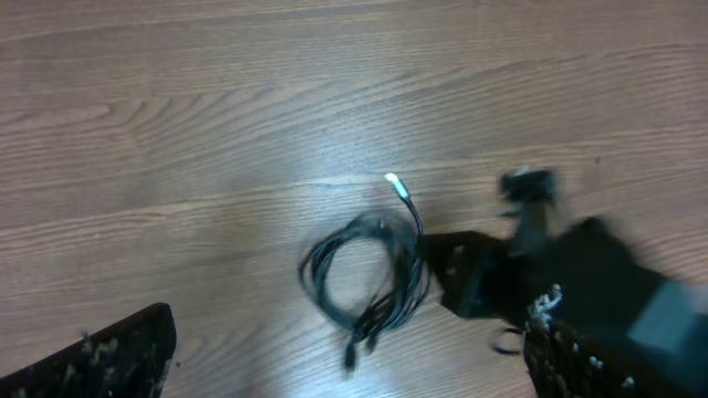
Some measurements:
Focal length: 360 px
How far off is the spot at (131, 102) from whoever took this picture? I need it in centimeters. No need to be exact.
41 cm
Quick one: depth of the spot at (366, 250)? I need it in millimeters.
457 mm
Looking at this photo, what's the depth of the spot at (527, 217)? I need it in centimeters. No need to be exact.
29 cm
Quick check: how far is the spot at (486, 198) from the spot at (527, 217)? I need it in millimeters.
205 mm
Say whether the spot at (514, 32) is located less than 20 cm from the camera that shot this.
nope
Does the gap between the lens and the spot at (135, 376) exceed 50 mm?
yep
